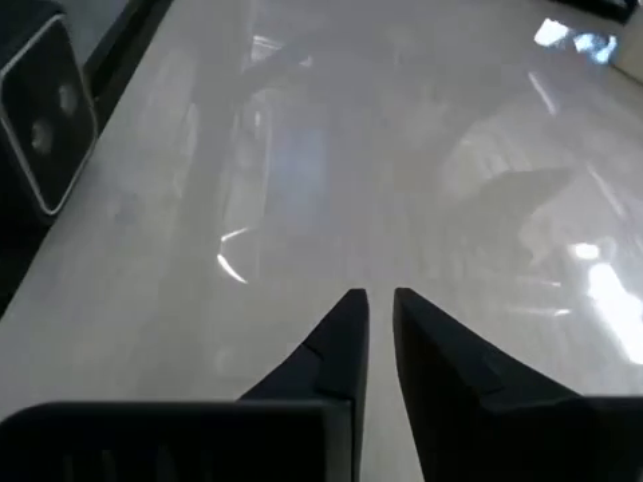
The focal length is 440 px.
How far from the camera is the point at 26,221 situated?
124 mm

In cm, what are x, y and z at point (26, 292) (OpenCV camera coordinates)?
(-8.0, 1.4, 12.4)

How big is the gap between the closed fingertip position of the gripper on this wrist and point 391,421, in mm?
38

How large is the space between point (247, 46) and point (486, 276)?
0.176 meters

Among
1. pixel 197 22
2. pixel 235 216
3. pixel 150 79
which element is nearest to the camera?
pixel 235 216

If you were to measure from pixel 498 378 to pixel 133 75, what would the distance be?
0.199 metres

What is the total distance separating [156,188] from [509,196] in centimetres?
16.1

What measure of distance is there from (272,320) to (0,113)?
85 mm

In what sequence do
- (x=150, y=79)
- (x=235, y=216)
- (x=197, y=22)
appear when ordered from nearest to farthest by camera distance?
(x=235, y=216) < (x=150, y=79) < (x=197, y=22)

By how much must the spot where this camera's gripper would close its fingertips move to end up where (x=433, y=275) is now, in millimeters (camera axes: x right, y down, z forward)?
(25, -6, 58)

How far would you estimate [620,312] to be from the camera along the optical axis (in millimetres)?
178

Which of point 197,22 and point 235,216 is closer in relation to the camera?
point 235,216

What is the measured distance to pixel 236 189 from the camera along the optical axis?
0.170 meters

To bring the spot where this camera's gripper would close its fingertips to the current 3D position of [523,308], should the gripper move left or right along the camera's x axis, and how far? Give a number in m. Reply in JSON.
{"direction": "right", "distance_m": 0.061}

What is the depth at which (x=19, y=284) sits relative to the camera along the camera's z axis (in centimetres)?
12.4

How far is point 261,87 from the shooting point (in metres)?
0.219

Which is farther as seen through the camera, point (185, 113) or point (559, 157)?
point (559, 157)

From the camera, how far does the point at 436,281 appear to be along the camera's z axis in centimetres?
16.4

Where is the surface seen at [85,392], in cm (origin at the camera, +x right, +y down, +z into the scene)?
(-5.8, 3.8, 11.2)

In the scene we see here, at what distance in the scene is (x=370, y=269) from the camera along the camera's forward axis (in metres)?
0.160

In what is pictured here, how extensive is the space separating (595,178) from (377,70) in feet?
0.475

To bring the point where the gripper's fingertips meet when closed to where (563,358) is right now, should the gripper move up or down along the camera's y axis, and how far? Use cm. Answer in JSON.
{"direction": "down", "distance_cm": 2.4}

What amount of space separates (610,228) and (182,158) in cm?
20.9

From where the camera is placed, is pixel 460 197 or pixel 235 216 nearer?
pixel 235 216

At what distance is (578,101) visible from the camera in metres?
0.316

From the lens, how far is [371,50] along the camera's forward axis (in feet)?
0.921

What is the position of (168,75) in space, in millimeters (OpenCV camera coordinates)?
(-70, -76, 207)
